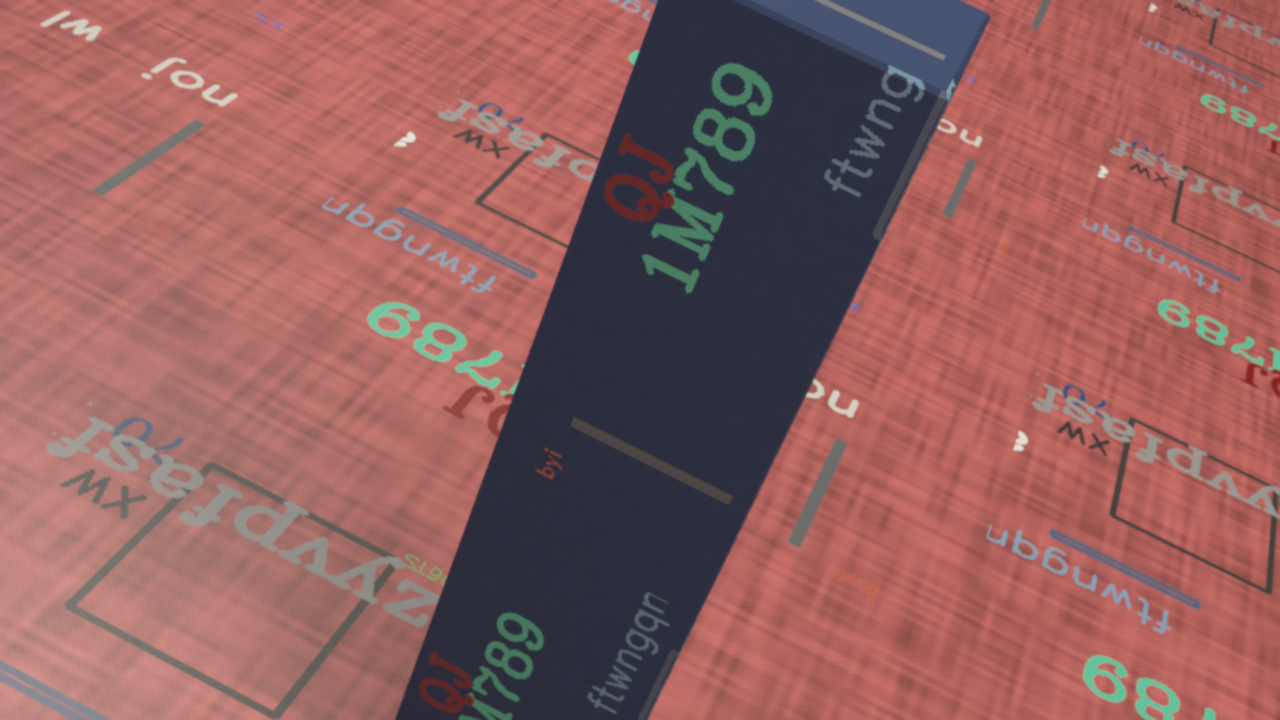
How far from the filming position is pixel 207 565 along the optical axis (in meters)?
0.402

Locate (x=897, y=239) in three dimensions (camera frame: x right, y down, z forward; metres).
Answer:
(0.090, -0.042, 0.625)

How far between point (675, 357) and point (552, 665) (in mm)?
74

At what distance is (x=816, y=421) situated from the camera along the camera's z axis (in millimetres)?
523

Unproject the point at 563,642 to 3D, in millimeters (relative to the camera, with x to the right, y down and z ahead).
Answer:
(-14, 52, 327)

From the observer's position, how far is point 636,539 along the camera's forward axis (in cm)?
30.9

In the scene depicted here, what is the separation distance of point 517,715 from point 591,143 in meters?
0.304

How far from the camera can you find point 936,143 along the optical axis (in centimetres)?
69.6

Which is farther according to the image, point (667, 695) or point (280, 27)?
point (280, 27)

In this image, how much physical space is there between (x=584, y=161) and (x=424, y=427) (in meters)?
0.162

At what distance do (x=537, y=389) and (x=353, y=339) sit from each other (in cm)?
19.2

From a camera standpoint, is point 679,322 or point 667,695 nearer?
point 679,322

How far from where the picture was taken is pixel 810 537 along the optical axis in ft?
1.573

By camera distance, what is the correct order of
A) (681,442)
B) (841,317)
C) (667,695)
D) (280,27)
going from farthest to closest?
(280,27) > (667,695) > (681,442) > (841,317)

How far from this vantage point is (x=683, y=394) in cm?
29.2

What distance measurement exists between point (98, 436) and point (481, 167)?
0.187 metres

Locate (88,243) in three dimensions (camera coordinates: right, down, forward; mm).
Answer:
(-147, -31, 478)

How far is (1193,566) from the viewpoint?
52.7cm

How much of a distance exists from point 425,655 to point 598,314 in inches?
3.45

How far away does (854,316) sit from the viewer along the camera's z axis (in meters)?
0.576

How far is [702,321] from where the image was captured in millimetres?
284

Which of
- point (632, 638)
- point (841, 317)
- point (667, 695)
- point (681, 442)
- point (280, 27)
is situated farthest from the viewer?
point (280, 27)
